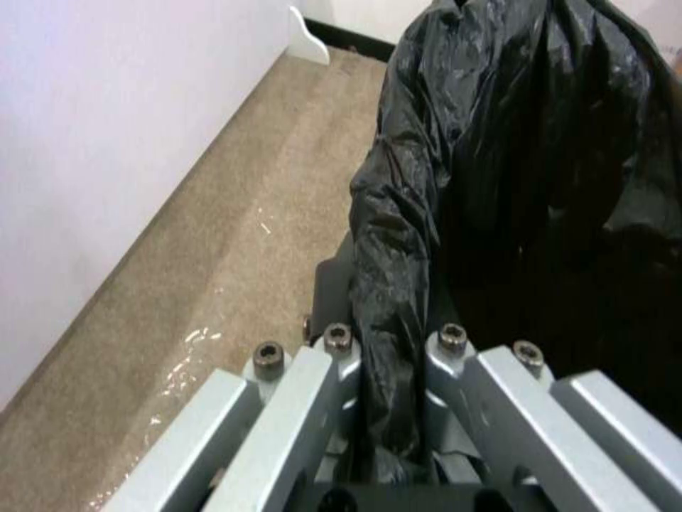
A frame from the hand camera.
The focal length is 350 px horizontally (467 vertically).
What's the straight distance from the point at 7,101 over to the point at 447,117?
[A] 17.7 in
[B] 28.4 in
[A]

The point at 611,304 — depth?
[A] 7.3 in
[B] 11.6 in
[C] 4.6 in
[D] 2.9 in
[A]

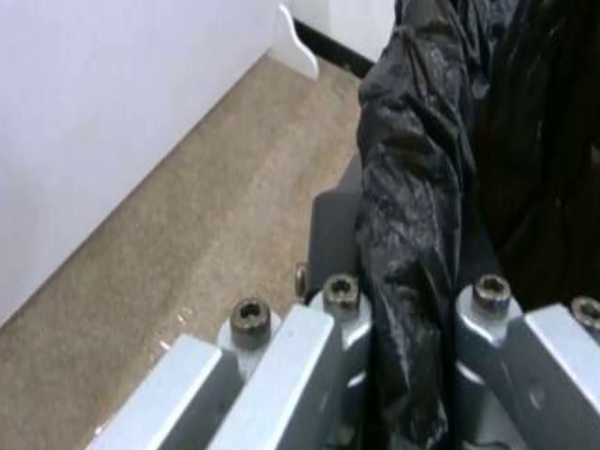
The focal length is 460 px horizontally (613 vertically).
What's the straight distance from the point at 58,72 over to the point at 70,47?
[A] 0.9 in
[B] 3.5 in
[C] 1.8 in
[A]

The point at 70,47 — depth?
[A] 12.5 in
[B] 19.9 in
[C] 7.8 in
[D] 4.9 in
[B]

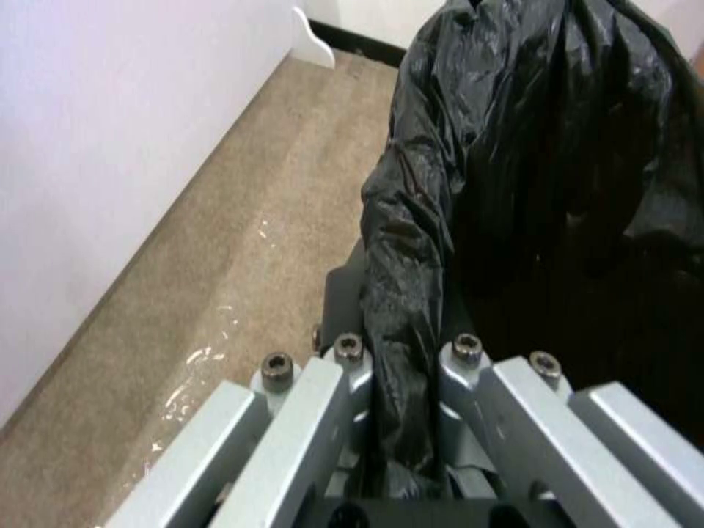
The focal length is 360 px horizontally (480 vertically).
What's the straight distance from the point at 336,240 over to the point at 268,316?
[A] 7.2 in
[B] 13.1 in
[A]

The point at 677,387 — depth?
[A] 7.2 in
[B] 11.7 in
[C] 4.4 in
[D] 2.7 in
[A]

